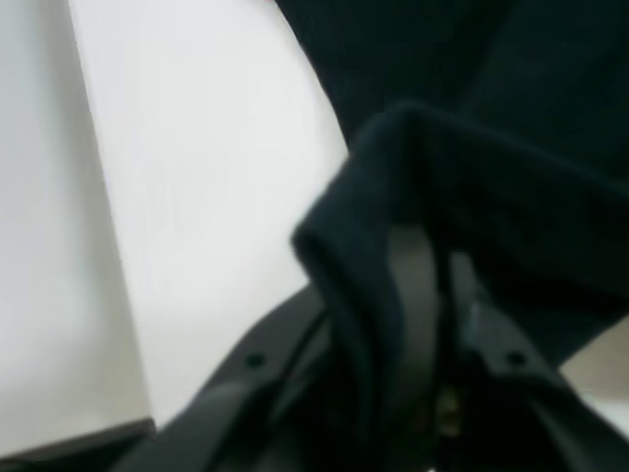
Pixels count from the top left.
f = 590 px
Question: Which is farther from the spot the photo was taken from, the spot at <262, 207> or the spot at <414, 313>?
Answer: the spot at <262, 207>

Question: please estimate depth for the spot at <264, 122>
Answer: ~35.2 centimetres

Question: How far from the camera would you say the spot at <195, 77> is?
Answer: ~38.6 centimetres

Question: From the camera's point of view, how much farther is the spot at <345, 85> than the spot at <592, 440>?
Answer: ~21.5 centimetres

